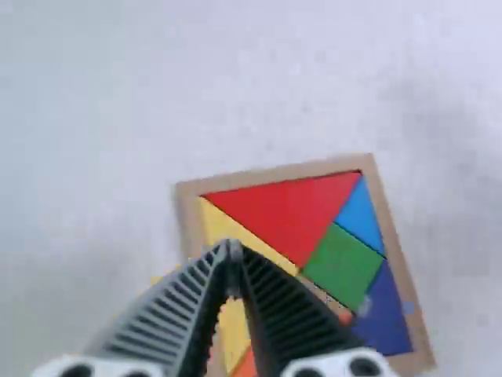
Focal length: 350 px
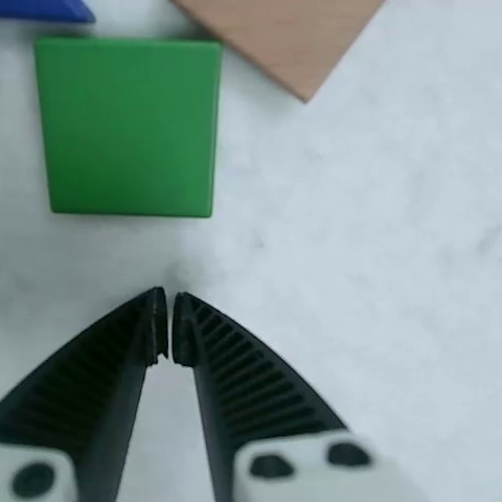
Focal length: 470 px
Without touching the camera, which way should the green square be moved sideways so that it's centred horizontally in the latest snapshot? right
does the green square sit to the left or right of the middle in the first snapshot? right
